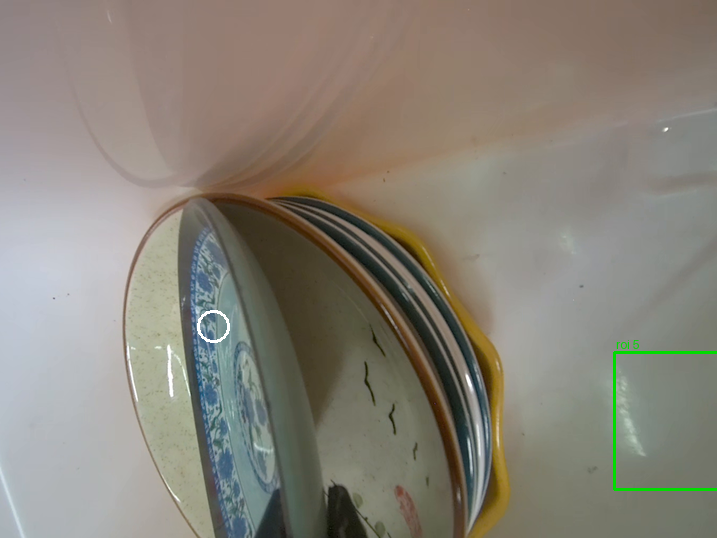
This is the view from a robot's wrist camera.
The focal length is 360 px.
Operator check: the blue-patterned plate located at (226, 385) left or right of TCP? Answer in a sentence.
Pretty sure it's left.
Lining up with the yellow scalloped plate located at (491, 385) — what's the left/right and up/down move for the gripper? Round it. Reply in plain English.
Needs 6cm to the right and 1cm up to point at the yellow scalloped plate located at (491, 385).
